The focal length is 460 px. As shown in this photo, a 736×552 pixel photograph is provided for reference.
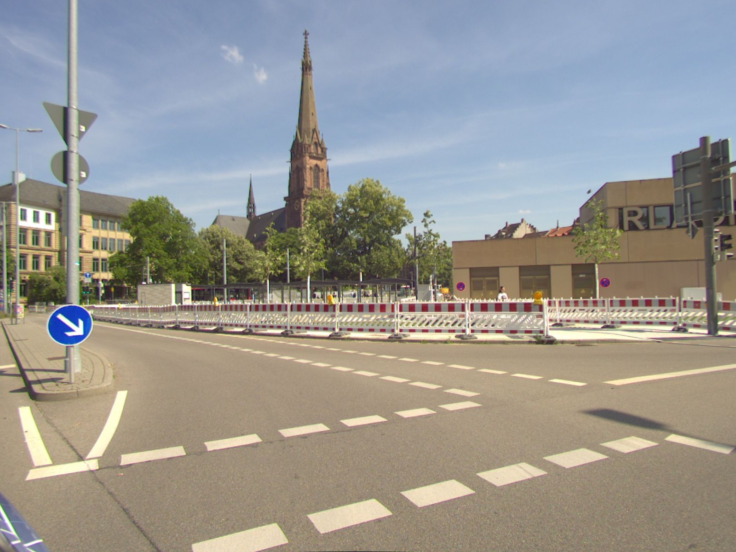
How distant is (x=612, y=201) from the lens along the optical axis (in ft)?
89.4

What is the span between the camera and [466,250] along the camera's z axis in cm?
2938

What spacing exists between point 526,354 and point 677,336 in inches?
265

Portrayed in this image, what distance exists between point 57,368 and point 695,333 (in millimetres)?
17257

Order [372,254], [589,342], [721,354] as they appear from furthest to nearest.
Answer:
[372,254] > [589,342] > [721,354]

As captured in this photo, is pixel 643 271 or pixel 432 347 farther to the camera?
pixel 643 271

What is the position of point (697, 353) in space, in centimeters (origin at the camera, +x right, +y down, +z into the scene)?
(680, 157, 961)

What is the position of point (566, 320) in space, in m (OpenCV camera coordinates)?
(7.94, 1.74, 18.51)

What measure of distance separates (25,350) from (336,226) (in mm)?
67005

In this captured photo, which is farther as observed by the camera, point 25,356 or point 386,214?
point 386,214

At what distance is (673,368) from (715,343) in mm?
5034

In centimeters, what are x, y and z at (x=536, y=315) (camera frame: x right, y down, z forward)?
(533, 122, 1460)

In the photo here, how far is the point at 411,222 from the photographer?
248 ft

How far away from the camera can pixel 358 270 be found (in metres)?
74.2

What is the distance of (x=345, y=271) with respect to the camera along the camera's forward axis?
260 feet

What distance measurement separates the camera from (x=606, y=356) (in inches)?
372

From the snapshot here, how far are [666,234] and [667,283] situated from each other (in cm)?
269

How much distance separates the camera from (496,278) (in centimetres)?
2919

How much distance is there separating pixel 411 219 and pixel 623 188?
161 ft

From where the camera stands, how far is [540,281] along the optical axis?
1122 inches

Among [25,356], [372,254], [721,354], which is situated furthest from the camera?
[372,254]

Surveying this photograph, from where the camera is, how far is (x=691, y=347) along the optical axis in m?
10.8

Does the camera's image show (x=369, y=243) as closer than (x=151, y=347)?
No
